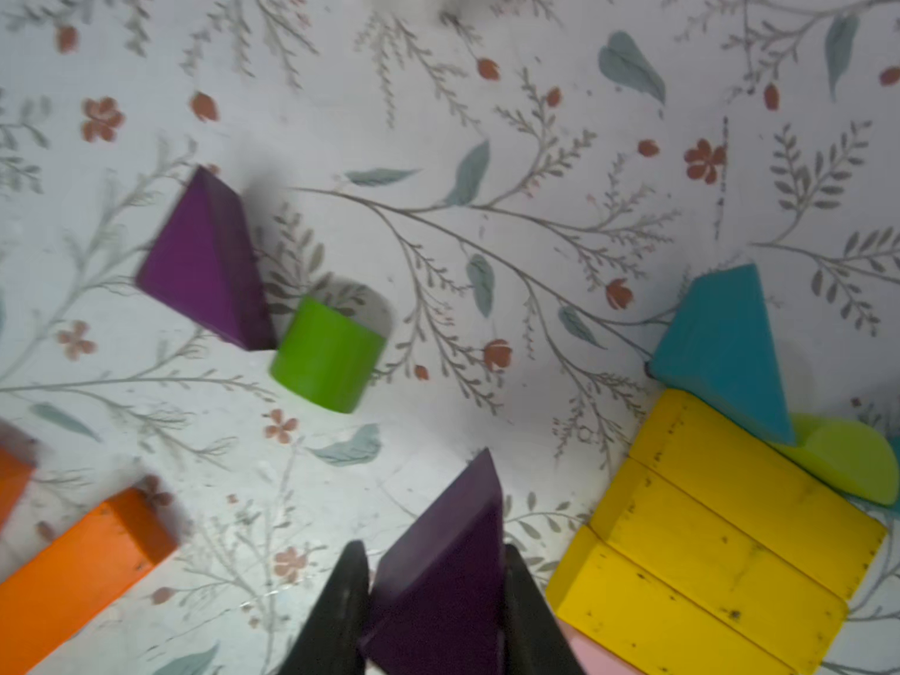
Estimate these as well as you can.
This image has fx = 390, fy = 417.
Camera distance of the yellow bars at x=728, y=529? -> Maybe 0.143 m.
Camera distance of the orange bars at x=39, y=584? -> Maybe 0.138 m.
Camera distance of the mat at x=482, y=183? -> Maybe 0.155 m.
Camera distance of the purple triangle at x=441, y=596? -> Maybe 0.078 m.
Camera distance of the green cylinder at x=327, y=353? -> Maybe 0.136 m.
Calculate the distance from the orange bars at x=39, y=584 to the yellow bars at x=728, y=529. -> It comes to 0.246 m.
